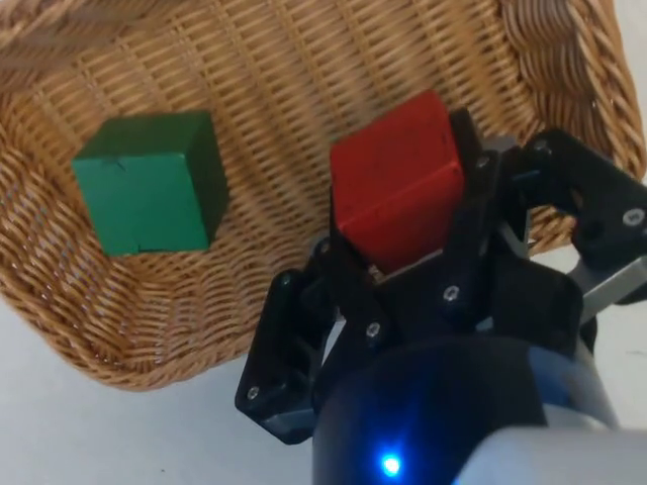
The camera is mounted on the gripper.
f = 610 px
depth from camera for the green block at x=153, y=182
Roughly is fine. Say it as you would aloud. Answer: twenty-seven centimetres
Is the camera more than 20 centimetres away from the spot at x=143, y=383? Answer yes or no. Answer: yes
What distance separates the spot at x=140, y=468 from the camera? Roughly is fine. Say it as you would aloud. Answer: forty-nine centimetres
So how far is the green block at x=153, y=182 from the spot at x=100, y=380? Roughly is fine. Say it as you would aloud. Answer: thirteen centimetres
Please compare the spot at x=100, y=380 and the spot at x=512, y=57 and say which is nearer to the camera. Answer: the spot at x=512, y=57
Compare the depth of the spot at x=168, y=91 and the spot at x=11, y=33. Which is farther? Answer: the spot at x=168, y=91
